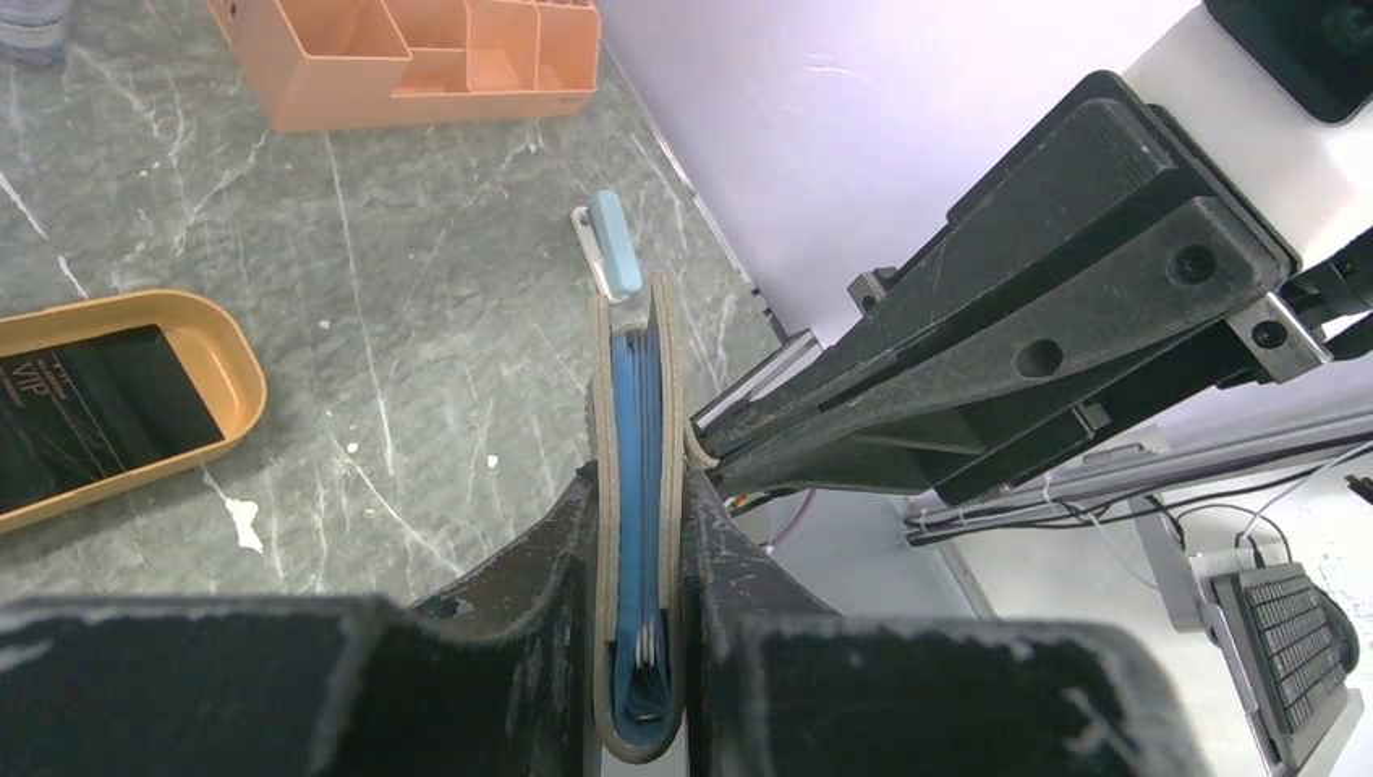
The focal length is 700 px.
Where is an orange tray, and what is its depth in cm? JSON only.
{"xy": [355, 63], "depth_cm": 50.6}
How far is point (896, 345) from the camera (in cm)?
15.9
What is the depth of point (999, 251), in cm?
15.5
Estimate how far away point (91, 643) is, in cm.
3.3
